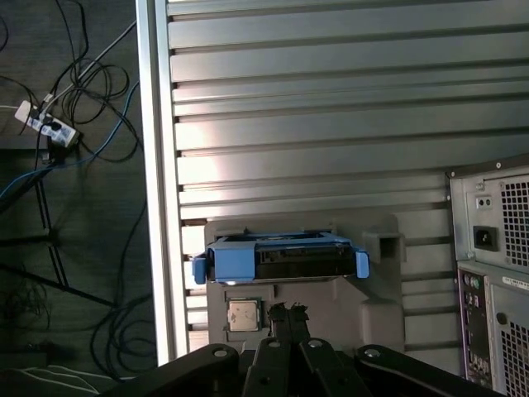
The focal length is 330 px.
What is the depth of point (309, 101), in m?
0.375
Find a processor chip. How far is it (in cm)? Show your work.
Location: (245, 314)
Edges: (227, 315), (261, 315)
Span in pixels = 261 - 227 = 34 px
Actual span ≈ 3.6 cm
Depth = focal length × actual span / span in pixels = 330 × 3.6 / 34 = 34.9 cm
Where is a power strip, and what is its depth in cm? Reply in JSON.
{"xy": [48, 126], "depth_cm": 117.1}
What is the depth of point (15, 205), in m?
1.182
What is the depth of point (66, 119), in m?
1.214
